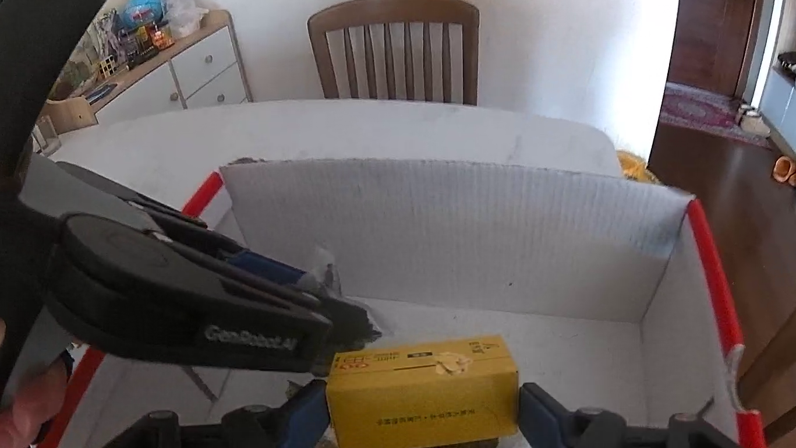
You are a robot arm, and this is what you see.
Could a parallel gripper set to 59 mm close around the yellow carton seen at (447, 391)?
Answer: yes
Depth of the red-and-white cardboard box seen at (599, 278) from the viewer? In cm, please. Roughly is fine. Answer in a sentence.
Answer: The red-and-white cardboard box seen at (599, 278) appears at a camera distance of 25 cm.
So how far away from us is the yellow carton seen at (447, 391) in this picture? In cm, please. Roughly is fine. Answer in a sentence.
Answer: The yellow carton seen at (447, 391) sits 13 cm from the camera.
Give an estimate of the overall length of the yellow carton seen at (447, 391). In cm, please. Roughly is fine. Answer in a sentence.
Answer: The physical length of the yellow carton seen at (447, 391) comes to roughly 6 cm.
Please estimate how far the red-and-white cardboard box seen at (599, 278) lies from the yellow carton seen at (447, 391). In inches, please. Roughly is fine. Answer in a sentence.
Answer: A string stretched from the red-and-white cardboard box seen at (599, 278) to the yellow carton seen at (447, 391) would measure 6 in.
